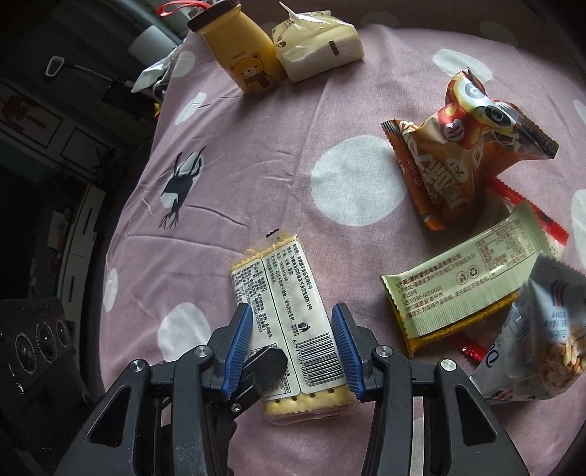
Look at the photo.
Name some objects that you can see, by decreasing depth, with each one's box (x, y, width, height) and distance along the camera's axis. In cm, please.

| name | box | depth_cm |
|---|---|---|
| cracker packet | [231, 230, 125, 194] | 12.4 |
| red snack packet | [452, 332, 35, 32] | 8.1 |

